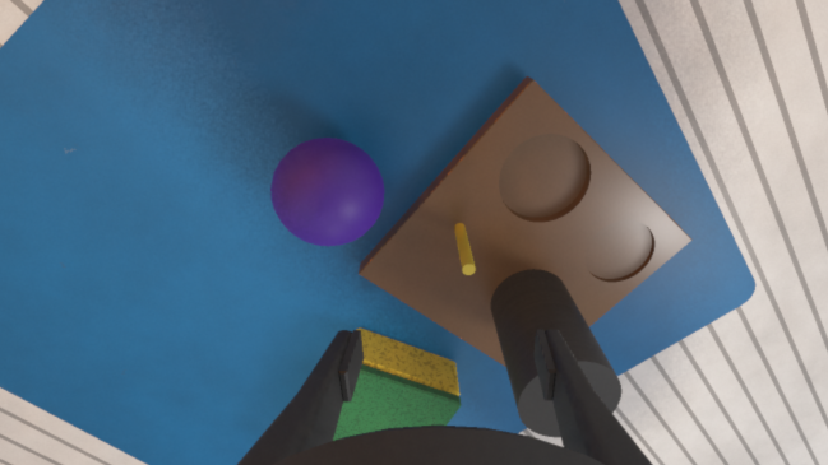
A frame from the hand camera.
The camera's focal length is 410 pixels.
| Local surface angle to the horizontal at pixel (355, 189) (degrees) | 43° |
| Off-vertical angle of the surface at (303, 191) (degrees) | 65° |
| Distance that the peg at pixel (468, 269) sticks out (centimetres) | 3.7cm |
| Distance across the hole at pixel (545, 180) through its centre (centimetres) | 4.3cm |
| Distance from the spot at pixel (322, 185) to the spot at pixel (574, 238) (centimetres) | 12.2cm |
